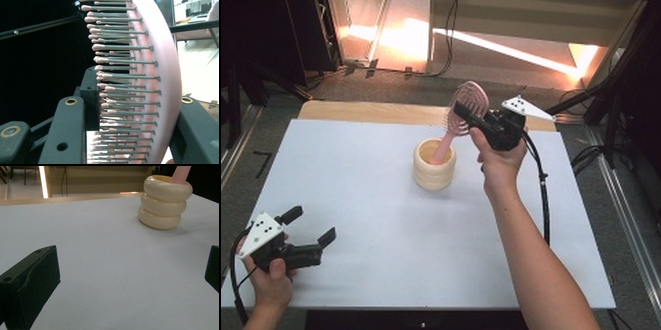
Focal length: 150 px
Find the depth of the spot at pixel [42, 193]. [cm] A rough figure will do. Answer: 245cm
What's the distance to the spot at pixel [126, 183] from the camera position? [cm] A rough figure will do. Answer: 166cm
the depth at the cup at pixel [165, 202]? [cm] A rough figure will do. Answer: 30cm
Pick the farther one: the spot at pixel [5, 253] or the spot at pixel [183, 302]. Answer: the spot at pixel [5, 253]
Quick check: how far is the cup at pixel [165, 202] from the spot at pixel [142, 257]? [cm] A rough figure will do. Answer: 13cm
